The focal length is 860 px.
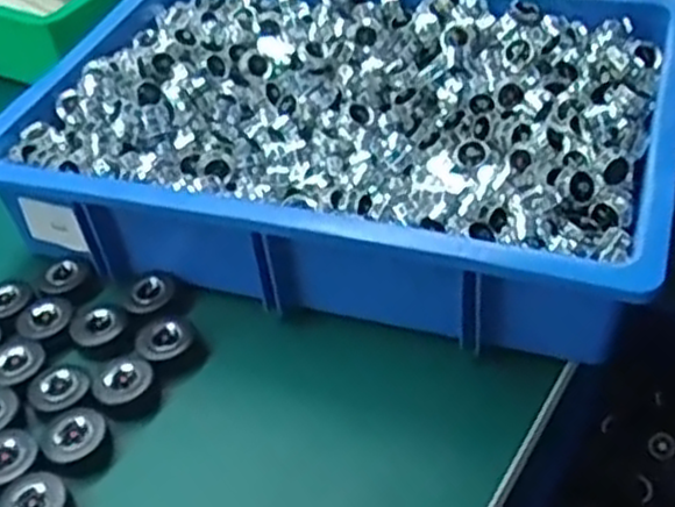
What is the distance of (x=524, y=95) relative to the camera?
584 mm

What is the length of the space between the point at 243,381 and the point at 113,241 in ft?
0.43

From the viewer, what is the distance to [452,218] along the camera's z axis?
1.642 ft

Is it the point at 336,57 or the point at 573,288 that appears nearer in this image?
the point at 573,288

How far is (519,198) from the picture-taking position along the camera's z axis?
0.51 m

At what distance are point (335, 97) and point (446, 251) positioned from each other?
218mm

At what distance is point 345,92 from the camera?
639 millimetres

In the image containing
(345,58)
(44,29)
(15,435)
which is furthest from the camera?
(44,29)

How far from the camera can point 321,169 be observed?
1.941ft

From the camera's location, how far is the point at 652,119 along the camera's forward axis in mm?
535

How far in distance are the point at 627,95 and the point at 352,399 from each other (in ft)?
0.85

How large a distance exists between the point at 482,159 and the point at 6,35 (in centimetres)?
45.5

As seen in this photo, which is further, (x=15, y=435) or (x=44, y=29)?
(x=44, y=29)

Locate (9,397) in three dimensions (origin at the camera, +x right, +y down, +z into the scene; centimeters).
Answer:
(-19.5, 8.6, 51.5)

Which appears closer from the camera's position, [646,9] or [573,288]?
[573,288]

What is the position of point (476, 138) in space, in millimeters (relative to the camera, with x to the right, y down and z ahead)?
(92, -76, 570)

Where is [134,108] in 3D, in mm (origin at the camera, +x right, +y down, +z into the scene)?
(-141, -101, 598)

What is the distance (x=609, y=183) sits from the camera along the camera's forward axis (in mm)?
510

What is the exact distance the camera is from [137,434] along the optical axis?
0.51 meters

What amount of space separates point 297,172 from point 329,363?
5.24 inches

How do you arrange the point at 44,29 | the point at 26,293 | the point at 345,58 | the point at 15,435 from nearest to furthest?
the point at 15,435
the point at 26,293
the point at 345,58
the point at 44,29

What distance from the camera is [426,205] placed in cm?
51.6

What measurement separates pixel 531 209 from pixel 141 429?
26.2 centimetres
